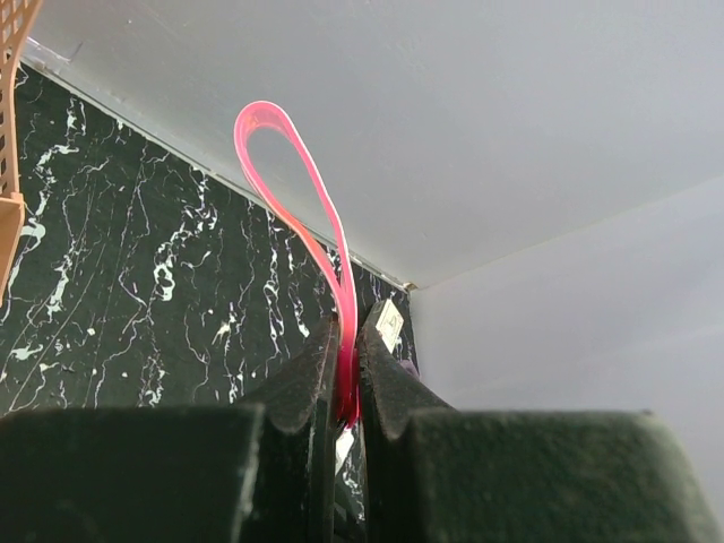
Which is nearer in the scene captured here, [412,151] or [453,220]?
[412,151]

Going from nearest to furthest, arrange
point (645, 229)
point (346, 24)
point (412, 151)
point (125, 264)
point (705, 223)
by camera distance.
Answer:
1. point (125, 264)
2. point (346, 24)
3. point (412, 151)
4. point (705, 223)
5. point (645, 229)

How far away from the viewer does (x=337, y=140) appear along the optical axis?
615 millimetres

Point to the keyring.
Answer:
[345, 316]

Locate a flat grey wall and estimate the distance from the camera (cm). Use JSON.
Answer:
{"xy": [509, 136], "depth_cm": 63.3}

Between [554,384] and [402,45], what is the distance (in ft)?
1.929

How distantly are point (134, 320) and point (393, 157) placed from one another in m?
0.412

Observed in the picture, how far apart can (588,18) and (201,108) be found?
0.459 m

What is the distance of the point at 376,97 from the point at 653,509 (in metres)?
0.583

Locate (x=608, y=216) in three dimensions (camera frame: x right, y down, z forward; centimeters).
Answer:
(46.6, -10.6, 80.6)

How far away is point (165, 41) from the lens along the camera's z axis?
469 mm

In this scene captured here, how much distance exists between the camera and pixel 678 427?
0.630m

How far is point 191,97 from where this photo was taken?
52.9 cm

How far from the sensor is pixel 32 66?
44.8cm

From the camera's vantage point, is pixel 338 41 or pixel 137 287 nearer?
pixel 137 287

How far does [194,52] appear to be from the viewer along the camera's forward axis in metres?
0.483

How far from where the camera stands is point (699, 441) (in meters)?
0.611

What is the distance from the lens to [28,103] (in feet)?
1.398

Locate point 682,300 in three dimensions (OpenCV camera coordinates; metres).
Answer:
(0.514, 0.041, 0.684)
